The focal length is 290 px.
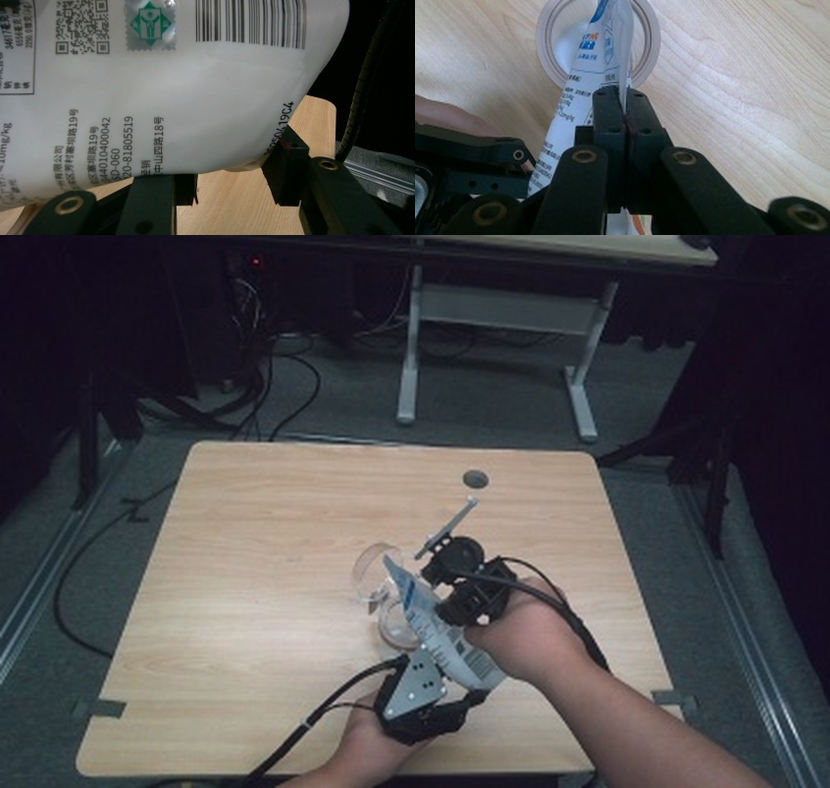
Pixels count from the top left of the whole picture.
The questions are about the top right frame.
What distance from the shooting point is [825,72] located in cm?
30.3

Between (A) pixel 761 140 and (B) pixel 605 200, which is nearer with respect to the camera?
(B) pixel 605 200

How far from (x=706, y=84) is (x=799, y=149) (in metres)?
0.11

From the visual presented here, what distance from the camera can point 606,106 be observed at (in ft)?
0.32

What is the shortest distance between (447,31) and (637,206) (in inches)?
10.14

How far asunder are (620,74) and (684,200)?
2.44 inches

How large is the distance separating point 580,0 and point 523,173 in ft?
0.37

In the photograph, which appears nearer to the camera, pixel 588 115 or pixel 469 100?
pixel 588 115

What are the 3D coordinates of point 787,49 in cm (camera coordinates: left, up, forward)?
(-16.0, 6.7, 29.7)

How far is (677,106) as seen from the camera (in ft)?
0.93

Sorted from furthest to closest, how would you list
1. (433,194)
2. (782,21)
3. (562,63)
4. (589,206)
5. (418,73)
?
(782,21), (418,73), (562,63), (433,194), (589,206)

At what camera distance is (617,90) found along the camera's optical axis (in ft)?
0.38

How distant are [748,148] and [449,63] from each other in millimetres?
295

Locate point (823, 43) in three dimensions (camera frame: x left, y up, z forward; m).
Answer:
(-0.196, 0.073, 0.302)

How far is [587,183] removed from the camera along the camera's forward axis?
0.07 meters

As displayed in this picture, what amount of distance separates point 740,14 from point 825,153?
6.27 inches

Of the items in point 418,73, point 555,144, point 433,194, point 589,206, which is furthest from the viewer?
point 418,73

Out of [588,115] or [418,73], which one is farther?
[418,73]

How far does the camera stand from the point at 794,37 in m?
0.30

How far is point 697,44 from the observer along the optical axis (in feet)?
0.94

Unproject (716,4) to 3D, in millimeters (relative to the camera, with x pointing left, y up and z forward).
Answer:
(-90, 109, 286)

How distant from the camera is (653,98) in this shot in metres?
0.28

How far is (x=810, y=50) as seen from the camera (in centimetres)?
30.0
